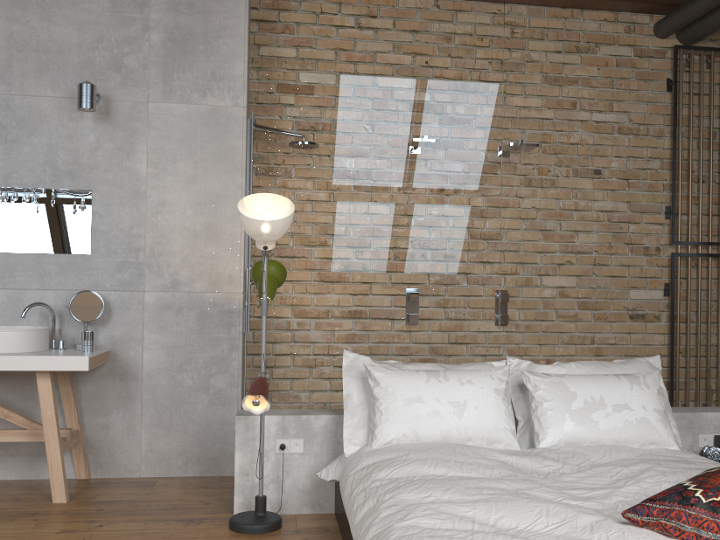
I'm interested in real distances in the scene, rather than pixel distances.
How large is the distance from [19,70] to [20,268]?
45.5 inches

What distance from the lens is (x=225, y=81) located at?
4.73 meters

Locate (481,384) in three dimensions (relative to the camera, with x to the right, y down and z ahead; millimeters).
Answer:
(578, 543, 3665)

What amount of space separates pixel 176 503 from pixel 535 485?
202cm

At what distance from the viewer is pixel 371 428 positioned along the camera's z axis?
359cm

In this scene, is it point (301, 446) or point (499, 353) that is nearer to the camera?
point (301, 446)

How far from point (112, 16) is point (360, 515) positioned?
3.34m

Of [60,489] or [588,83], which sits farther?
[588,83]

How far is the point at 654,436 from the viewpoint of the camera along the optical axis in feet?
12.0

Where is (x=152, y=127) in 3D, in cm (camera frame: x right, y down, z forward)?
(-123, -85, 467)

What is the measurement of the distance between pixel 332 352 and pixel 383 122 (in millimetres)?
1267

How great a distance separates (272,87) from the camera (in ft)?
13.6

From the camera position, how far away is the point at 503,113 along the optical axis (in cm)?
428

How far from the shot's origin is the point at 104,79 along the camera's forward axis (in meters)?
4.65

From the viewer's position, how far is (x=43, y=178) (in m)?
4.59

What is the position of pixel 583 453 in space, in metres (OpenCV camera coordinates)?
(1.01, 0.83, 3.47)

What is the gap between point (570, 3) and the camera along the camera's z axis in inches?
171

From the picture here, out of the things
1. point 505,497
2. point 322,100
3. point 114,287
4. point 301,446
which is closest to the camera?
point 505,497

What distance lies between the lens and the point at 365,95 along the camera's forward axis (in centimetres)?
419

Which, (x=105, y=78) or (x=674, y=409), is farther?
(x=105, y=78)

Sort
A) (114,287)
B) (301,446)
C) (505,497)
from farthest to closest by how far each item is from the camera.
1. (114,287)
2. (301,446)
3. (505,497)

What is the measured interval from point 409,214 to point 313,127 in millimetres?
693

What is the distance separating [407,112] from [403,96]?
0.29 ft
